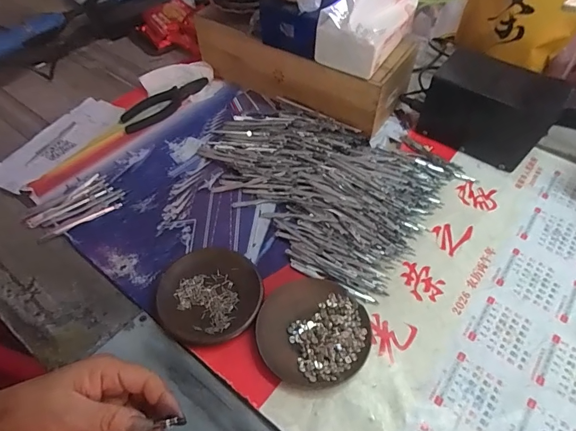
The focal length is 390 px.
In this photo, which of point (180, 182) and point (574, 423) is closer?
point (574, 423)

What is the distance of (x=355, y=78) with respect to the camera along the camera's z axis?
536 millimetres

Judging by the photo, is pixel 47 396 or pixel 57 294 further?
pixel 57 294

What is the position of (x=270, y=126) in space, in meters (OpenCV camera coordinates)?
(-0.027, -0.135, 0.599)

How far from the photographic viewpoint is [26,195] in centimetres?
53.5

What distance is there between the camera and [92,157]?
58.8 cm

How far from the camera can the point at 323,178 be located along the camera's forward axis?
0.523 metres

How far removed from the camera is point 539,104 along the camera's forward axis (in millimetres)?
501

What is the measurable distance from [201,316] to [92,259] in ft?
0.528

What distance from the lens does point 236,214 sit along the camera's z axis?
0.524 metres

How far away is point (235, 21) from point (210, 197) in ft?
0.976

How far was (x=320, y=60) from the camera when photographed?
550mm

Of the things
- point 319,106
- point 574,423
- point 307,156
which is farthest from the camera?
point 319,106

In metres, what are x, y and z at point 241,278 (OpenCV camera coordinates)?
(-0.054, 0.073, 0.455)

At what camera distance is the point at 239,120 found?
62.9cm

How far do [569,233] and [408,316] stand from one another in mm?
250

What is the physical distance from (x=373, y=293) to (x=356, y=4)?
1.158 ft

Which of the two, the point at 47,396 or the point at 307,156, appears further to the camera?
the point at 307,156

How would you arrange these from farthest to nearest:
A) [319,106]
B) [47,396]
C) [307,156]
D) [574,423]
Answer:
[319,106], [307,156], [574,423], [47,396]

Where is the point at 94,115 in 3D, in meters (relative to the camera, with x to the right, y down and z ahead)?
(-0.315, -0.162, 0.643)

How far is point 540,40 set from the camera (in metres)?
0.662

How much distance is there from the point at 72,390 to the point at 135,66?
2.052ft

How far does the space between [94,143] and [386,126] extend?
453 millimetres
